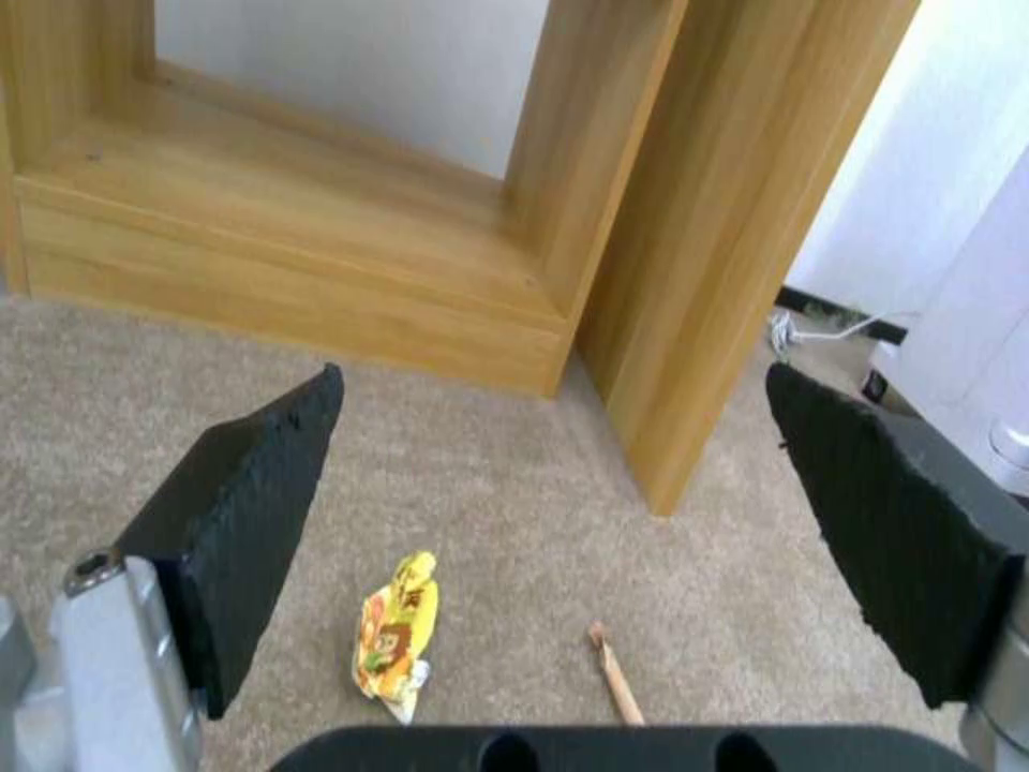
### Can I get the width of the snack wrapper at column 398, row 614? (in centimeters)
5.2 cm

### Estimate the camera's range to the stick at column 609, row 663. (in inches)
17.1 in

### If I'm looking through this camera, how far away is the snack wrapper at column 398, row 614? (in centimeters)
39.0 cm

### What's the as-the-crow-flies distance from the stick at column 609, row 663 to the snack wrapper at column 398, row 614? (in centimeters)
17.8 cm

